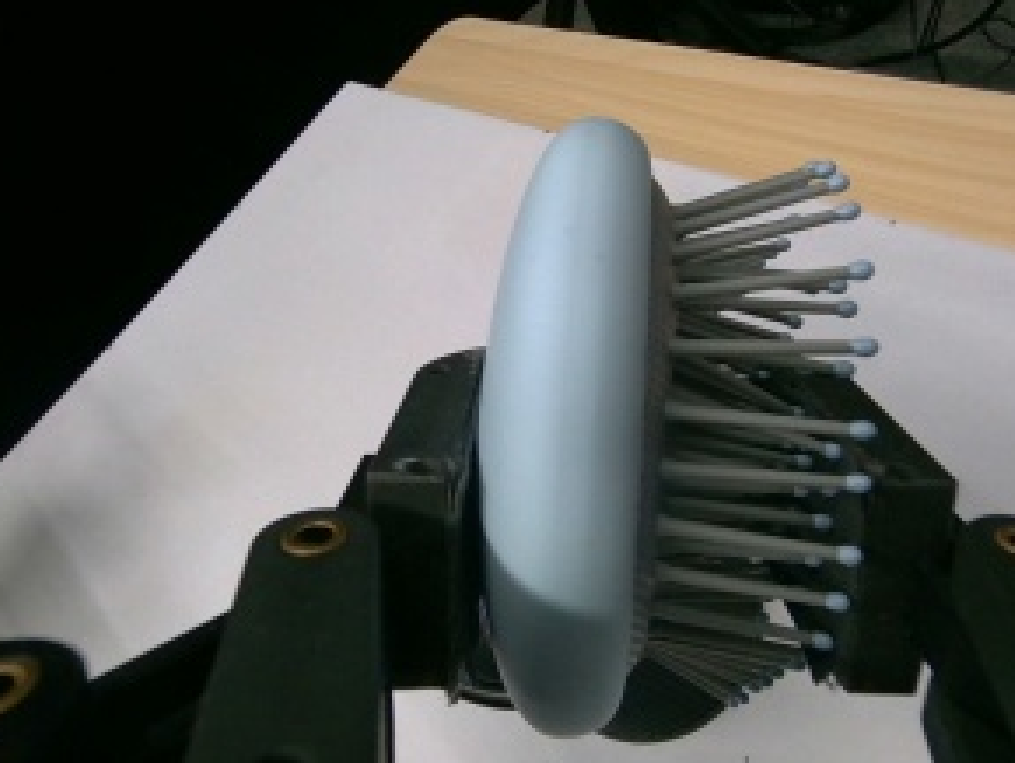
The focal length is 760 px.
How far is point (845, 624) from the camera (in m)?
0.078
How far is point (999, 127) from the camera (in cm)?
33.5
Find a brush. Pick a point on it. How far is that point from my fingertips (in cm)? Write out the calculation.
Where the fingertips would meet: at (608, 397), depth ≈ 11.2 cm
Brush: at (579, 442), depth ≈ 7.0 cm
Ahead = object depth - fingertip depth = 7.0 - 11.2 = -4.2 cm
Right of the fingertips ≈ -0.6 cm
Down from the fingertips ≈ 0.2 cm
Total distance = √(ahead² + right² + down²) = √((-4.2)² + (-0.6)² + 0.2²) = 4.2 cm
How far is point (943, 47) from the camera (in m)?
1.234
